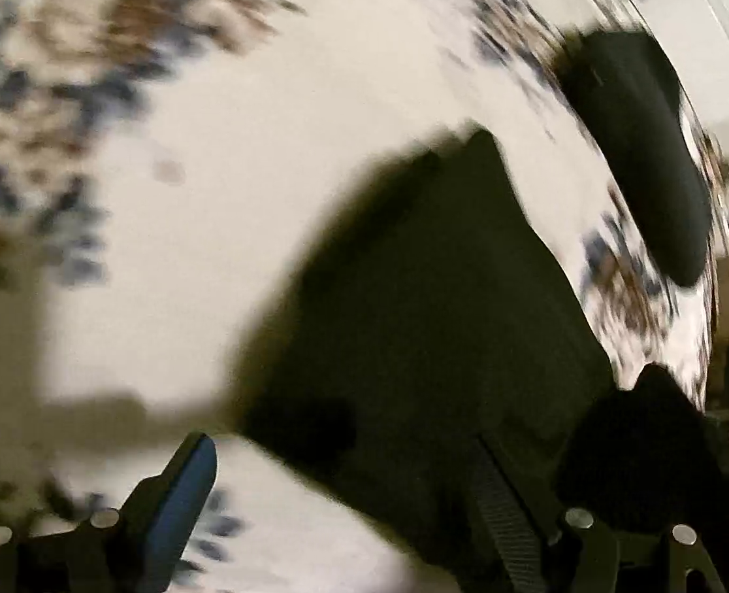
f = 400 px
Distance of the surface at (58, 238) from camera < 20 cm?
Answer:
Yep
what is distance between the surface at (183, 581) and the surface at (288, 440)
(in centimetres) Roughly is fine.
Answer:
11
The surface at (288, 440) vs the surface at (133, 265): is the first one farther from the camera?
Answer:
Yep
What's the as-the-crow-flies distance from the surface at (58, 238) to the surface at (133, 265)? (in centimetres) Roughly is fine.
Answer:
4
How far is the surface at (641, 150) from the surface at (230, 6)? (in centimetres) Roughly is fine.
Answer:
41
How far away does the surface at (183, 581) sit from the point where this was shot? (in centimetres) Roughly is fine.
Answer:
17
Need the closer of the surface at (230, 6) and the surface at (641, 150) to the camera.
Answer:
surface at (230, 6)
